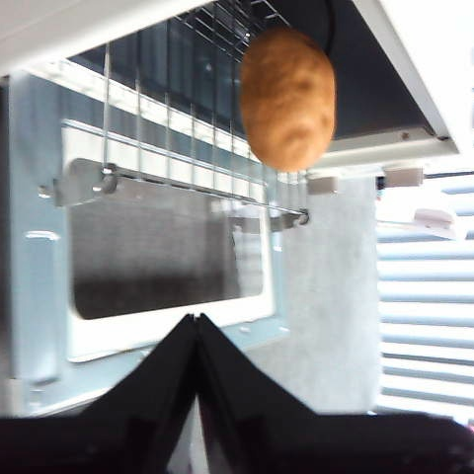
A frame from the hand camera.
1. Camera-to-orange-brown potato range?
10.3 in.
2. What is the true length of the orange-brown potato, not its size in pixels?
3.6 in.
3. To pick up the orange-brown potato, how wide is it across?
2.4 in.
